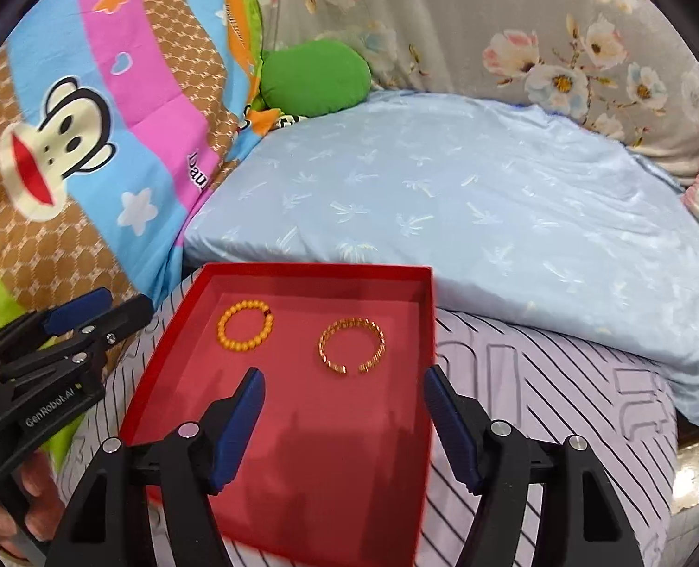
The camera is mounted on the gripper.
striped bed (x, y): (551, 397)
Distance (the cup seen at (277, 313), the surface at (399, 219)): not in view
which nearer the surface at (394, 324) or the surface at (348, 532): the surface at (348, 532)
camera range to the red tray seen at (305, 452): 192 mm
